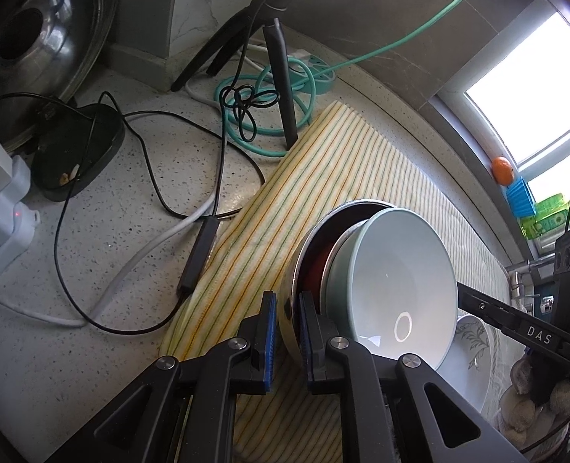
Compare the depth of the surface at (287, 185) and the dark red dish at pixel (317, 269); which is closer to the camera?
The dark red dish at pixel (317, 269).
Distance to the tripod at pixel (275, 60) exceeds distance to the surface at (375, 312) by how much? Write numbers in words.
Fifty-three millimetres.
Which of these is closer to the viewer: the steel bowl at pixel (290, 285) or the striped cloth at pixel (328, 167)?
The steel bowl.
